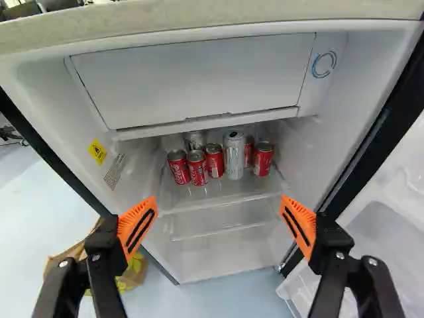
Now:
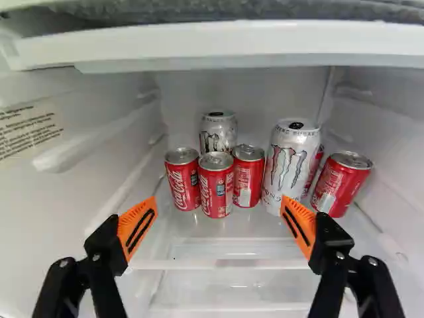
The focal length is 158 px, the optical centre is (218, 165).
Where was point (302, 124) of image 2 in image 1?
[236, 133]
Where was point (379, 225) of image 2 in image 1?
[284, 177]
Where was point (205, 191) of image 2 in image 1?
[192, 172]
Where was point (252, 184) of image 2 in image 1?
[217, 165]
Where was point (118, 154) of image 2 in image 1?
[144, 160]
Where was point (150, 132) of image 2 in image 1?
[152, 141]
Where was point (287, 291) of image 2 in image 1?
[246, 219]
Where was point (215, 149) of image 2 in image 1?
[194, 148]
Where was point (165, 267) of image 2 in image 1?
[179, 211]
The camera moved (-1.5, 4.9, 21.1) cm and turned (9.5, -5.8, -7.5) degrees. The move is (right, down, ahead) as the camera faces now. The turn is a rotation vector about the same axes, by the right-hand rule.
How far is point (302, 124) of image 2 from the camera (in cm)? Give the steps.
Match in image 1: (236, 133)
Lens distortion: small
With the camera's turn undone = (236, 133) rotated by (-9.5, 5.8, 7.5) degrees = (254, 163)
Parallax in x = 254 - 302 = -48 px
Pixels from centre = 254 - 218 = 36 px
Depth = (focal length × move right - pixels from centre × move ahead) / parallax = (158 × (-1.5) - 36 × 21.1) / (-48) = (-237 - 759.6) / (-48) = -996.6 / (-48) = 20.8 cm
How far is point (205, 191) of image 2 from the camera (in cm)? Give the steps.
Match in image 1: (192, 172)
Lens distortion: small
With the camera's turn undone = (192, 172) rotated by (-9.5, 5.8, 7.5) degrees = (205, 196)
Parallax in y = 196 - 191 = 5 px, too small to triangulate
Depth by eye ≈ 24.2 cm
